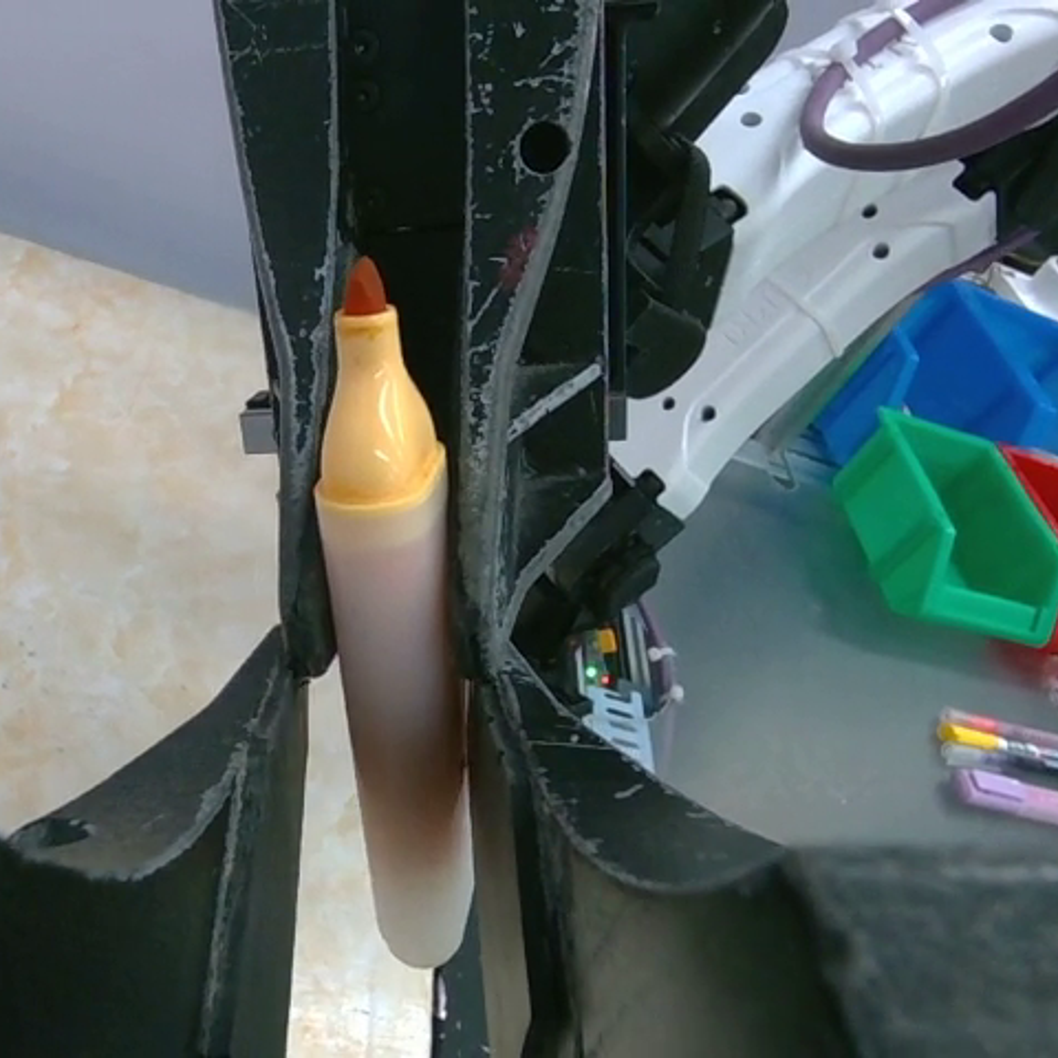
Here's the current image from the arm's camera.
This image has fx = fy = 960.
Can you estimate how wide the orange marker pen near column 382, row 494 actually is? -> About 0.015 metres.
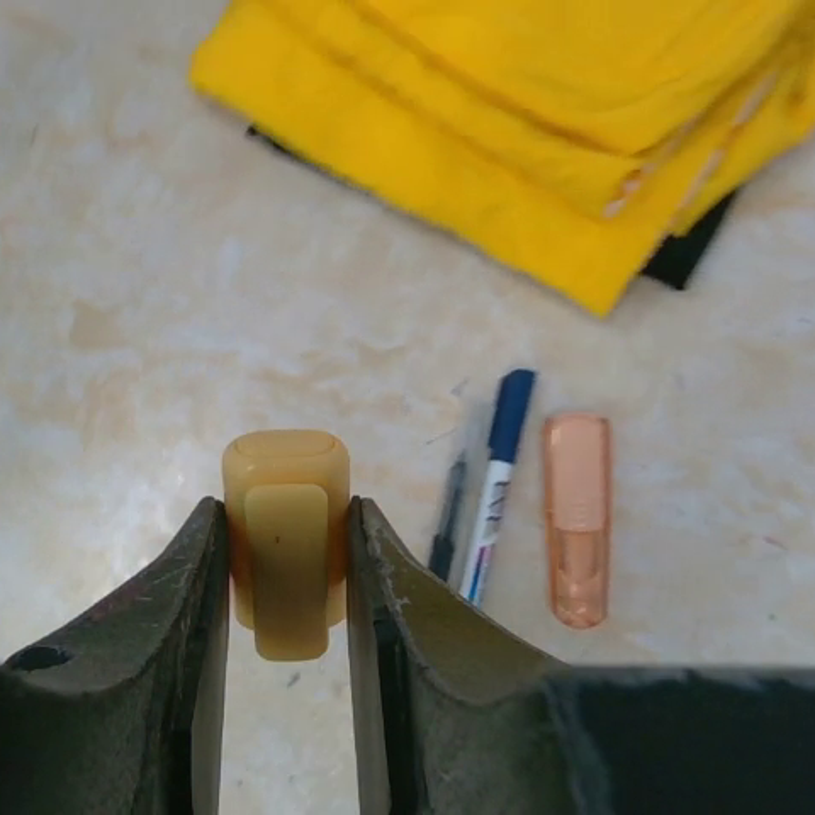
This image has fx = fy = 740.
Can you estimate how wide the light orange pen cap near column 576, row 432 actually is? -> About 0.024 metres.
